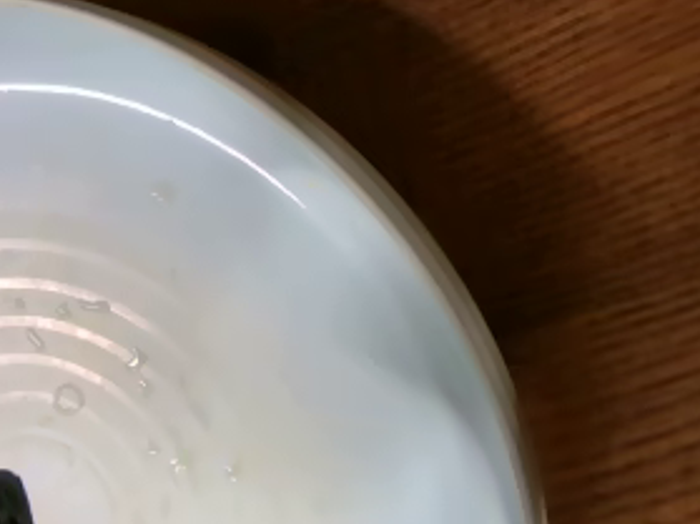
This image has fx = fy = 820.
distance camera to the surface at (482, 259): 140 millimetres
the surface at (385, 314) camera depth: 129 millimetres
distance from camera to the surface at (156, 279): 150 millimetres
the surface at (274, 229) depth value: 134 millimetres
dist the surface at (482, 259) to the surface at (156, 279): 58 millimetres
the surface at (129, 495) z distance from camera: 164 millimetres
